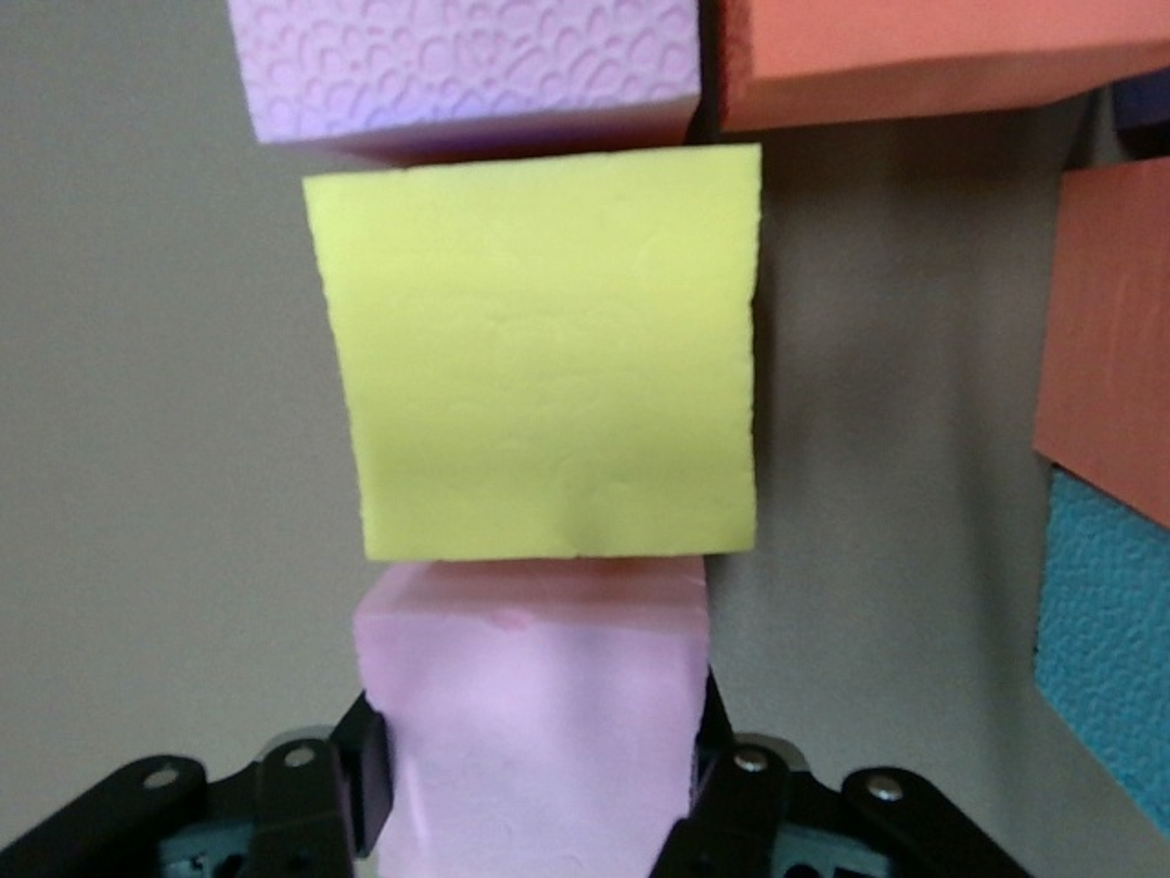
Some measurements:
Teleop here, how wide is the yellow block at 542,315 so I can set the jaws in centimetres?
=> 5.9
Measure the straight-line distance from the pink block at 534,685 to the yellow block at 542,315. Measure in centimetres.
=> 6.2
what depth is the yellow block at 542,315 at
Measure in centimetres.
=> 10.1
